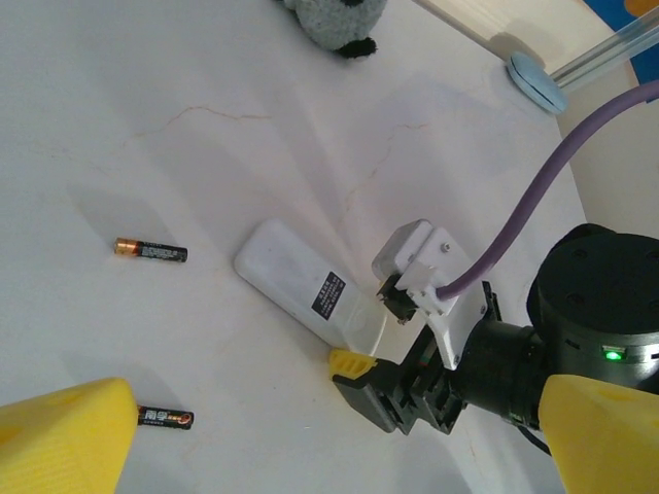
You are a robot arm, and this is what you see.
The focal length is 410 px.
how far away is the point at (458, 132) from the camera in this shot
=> Somewhere near 54.1 cm.
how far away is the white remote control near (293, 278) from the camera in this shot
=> Somewhere near 29.8 cm.
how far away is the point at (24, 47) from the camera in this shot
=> Somewhere near 25.3 cm.
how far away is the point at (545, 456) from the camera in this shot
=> Somewhere near 44.1 cm.
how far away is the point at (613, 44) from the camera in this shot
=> Somewhere near 73.8 cm.
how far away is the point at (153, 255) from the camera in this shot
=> Somewhere near 25.4 cm.
